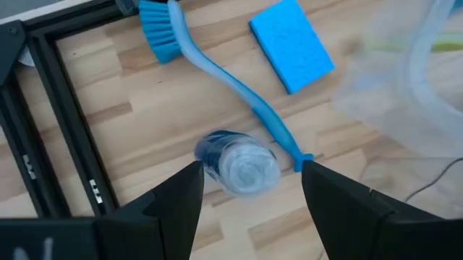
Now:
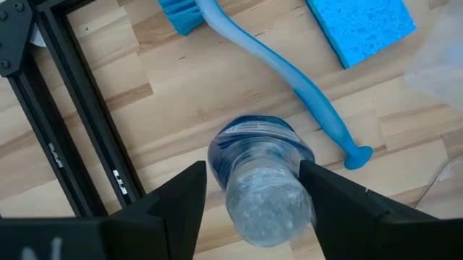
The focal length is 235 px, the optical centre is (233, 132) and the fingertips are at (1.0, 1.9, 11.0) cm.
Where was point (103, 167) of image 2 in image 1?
[79, 177]
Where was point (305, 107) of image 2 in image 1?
[261, 123]
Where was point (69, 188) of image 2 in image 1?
[40, 200]
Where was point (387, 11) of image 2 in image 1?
[316, 54]
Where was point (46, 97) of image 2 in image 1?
[24, 112]
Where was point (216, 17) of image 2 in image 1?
[191, 50]
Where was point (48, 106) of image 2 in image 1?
[26, 120]
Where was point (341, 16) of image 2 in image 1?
[285, 56]
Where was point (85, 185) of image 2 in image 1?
[57, 197]
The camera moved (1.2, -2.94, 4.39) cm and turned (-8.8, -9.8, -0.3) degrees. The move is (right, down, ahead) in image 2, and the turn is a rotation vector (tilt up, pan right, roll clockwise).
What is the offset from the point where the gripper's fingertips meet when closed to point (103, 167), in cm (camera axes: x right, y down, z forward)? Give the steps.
In image 1: (79, 177)
Lens distortion: small
With the camera's turn undone = (79, 177) rotated by (8.8, 9.8, 0.3) degrees = (133, 137)
Shift in x = 133 − 103 = 30 px
Pixels from centre = 133 − 233 = -100 px
Depth = (focal length × move right − pixels from centre × move ahead) ÷ shift = (235 × 1.2 − (-100) × 4.39) ÷ 30 = (282 − (-439)) ÷ 30 = 721 ÷ 30 = 24.0 cm
Right of the camera = (x − centre x) × depth ÷ focal length = (103 − 233) × 24.0 ÷ 235 = -13.3 cm
Down from the camera = (y − centre y) × depth ÷ focal length = (167 − 132) × 24.0 ÷ 235 = 3.6 cm
From the fingertips = (right, down, depth) − fingertips = (-13.3, 3.6, 24.0) − (1.0, 1.9, 11.0) = (-14.3, 1.7, 13.0) cm
Would the fingertips close on that exact spot? no
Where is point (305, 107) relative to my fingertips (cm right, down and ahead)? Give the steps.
In image 1: (261, 123)
Lens distortion: small
With the camera's turn undone = (261, 123) rotated by (8.8, 9.8, 0.3) degrees = (304, 86)
Shift in y = 86 − 107 = -21 px
Pixels from centre = 86 − 132 = -46 px
Depth = (focal length × move down − pixels from centre × move ahead) ÷ shift = (235 × (-2.94) − (-46) × 4.39) ÷ (-21) = (-690.9 − (-201.94)) ÷ (-21) = -488.96 ÷ (-21) = 23.3 cm
Right of the camera = (x − centre x) × depth ÷ focal length = (305 − 233) × 23.3 ÷ 235 = 7.1 cm
Down from the camera = (y − centre y) × depth ÷ focal length = (107 − 132) × 23.3 ÷ 235 = -2.5 cm
From the fingertips = (right, down, depth) − fingertips = (7.1, -2.5, 23.3) − (1.0, 1.9, 11.0) = (6.1, -4.4, 12.3) cm
Would the fingertips close on that exact spot? no
